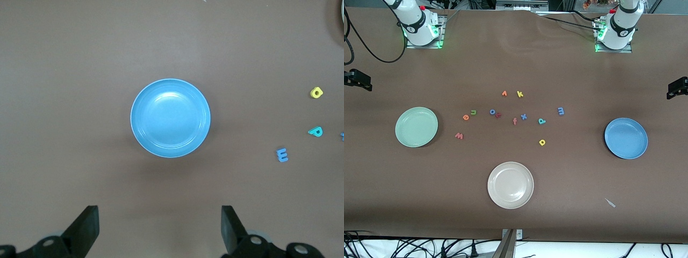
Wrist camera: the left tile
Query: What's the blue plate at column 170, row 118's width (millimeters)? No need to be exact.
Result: Roughly 200 millimeters.
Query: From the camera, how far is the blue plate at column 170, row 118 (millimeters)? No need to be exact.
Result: Roughly 534 millimeters.
